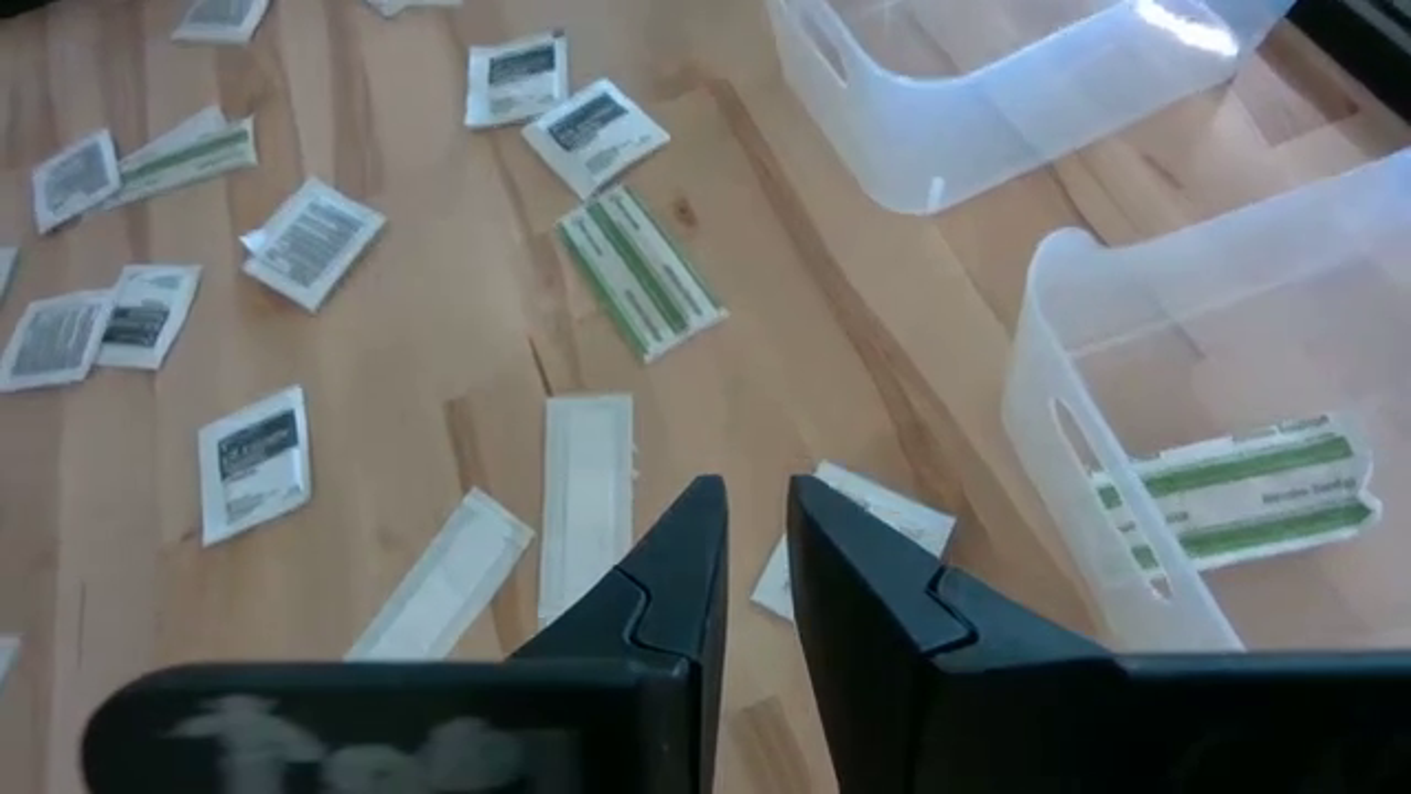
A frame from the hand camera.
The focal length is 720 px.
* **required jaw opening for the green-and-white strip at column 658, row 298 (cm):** 4
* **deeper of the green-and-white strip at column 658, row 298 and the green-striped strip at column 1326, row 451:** green-and-white strip
